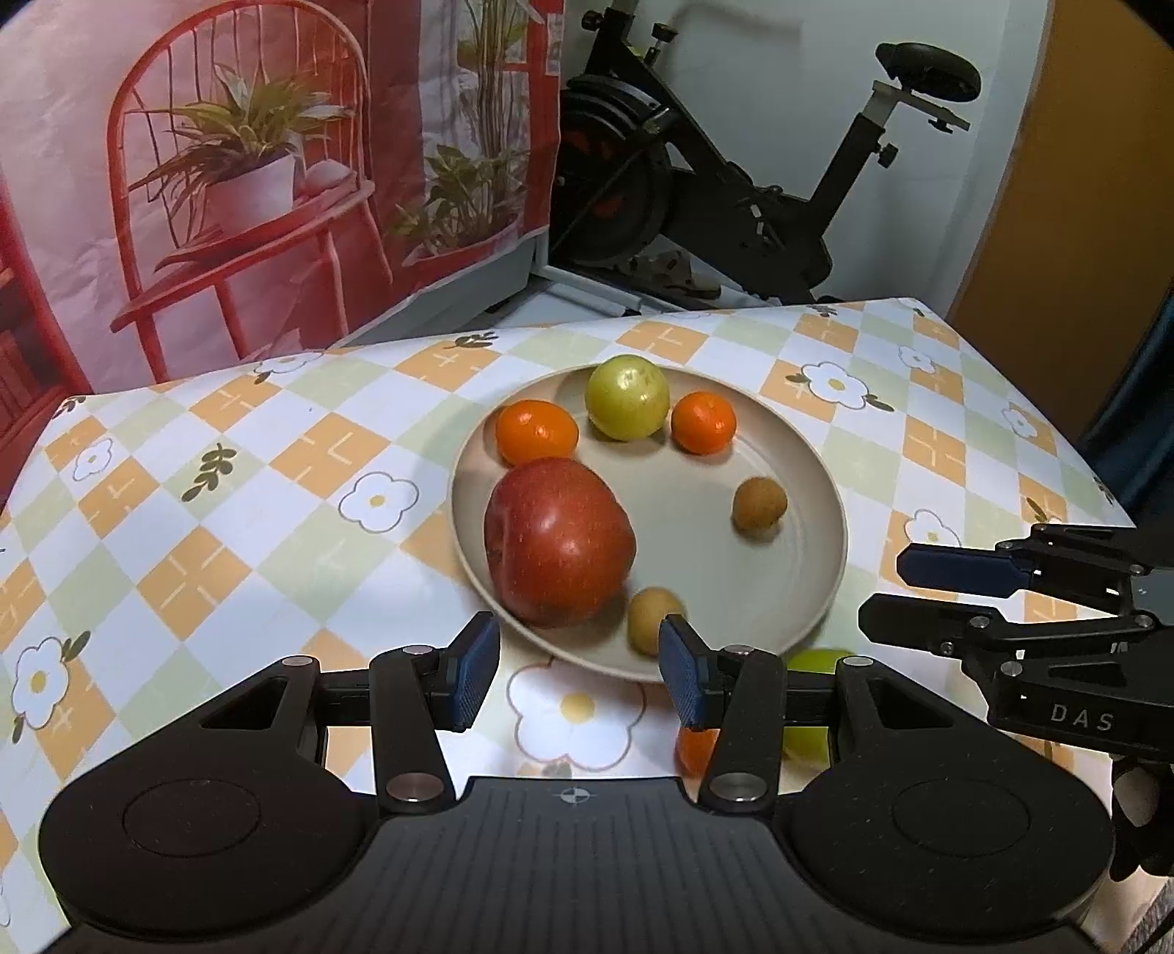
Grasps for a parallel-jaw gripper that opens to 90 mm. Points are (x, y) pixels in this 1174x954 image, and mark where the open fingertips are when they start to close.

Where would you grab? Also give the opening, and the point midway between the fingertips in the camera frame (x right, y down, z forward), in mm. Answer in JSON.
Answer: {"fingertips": [[707, 504], [800, 531]], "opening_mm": 53, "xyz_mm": [94, 12, 278]}

